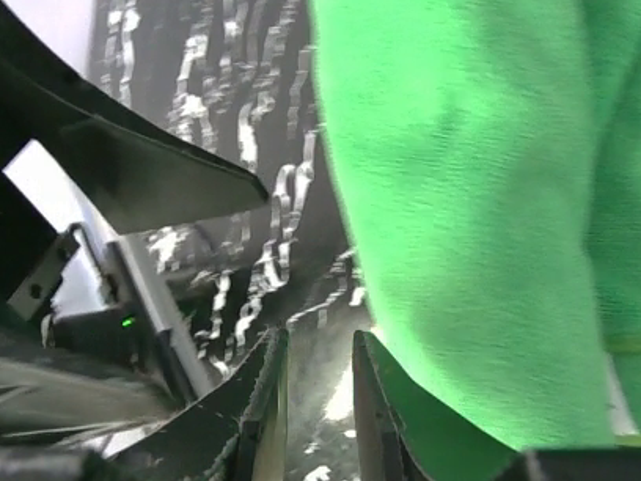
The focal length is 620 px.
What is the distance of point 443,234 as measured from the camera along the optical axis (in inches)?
5.43

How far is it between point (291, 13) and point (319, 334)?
0.165 meters

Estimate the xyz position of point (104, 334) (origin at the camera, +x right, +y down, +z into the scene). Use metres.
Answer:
(-0.182, 0.079, 0.518)

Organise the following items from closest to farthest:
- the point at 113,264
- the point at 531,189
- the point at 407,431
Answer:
the point at 407,431
the point at 531,189
the point at 113,264

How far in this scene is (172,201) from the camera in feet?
0.770

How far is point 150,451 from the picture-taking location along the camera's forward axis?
0.076 meters

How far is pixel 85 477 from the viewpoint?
33 mm

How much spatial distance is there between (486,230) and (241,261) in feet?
0.874

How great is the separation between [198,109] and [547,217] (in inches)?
12.63

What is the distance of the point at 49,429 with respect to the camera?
0.576 feet

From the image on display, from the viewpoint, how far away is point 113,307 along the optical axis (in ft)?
1.819

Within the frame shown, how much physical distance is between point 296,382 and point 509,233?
230 millimetres

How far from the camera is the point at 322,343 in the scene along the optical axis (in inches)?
12.58

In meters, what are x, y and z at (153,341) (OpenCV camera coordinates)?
(-0.140, 0.085, 0.515)

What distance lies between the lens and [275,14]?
32.8 cm

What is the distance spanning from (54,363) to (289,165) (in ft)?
0.638

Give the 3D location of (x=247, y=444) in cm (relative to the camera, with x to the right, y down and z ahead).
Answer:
(-1.0, 2.7, 8.0)

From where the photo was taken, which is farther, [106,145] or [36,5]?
[36,5]

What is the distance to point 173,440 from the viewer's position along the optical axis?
0.080 meters

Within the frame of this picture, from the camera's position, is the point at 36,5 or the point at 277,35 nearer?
the point at 277,35

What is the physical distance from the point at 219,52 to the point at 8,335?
0.268m

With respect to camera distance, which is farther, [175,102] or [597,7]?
[175,102]

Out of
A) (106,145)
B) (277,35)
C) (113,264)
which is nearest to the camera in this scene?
(106,145)
